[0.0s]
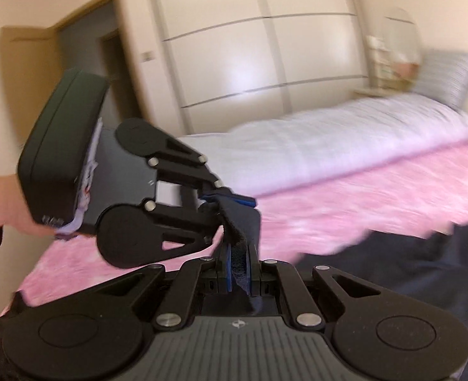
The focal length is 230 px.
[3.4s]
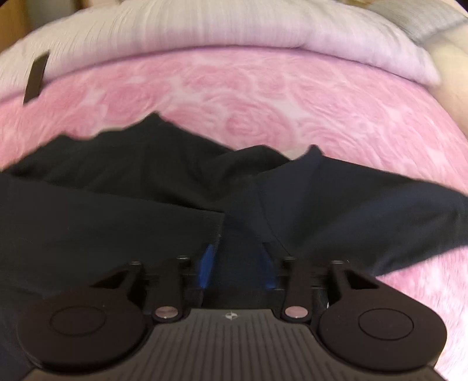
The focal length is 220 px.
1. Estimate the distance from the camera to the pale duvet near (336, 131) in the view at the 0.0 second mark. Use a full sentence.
From the look of it, the pale duvet near (336, 131) in the view at the 0.0 second mark is 63.9cm from the camera.
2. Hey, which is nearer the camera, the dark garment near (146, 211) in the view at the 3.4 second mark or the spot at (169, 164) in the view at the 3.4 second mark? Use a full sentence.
Between the dark garment near (146, 211) in the view at the 3.4 second mark and the spot at (169, 164) in the view at the 3.4 second mark, the one that comes first in depth is the dark garment near (146, 211) in the view at the 3.4 second mark.
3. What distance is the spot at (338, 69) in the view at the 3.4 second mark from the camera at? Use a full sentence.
The camera's distance to the spot at (338, 69) in the view at the 3.4 second mark comes out to 41.2cm.
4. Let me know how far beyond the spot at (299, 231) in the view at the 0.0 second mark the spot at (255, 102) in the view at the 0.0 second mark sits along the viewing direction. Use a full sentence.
Along the optical axis, the spot at (255, 102) in the view at the 0.0 second mark lies beyond the spot at (299, 231) in the view at the 0.0 second mark by 114.0cm.
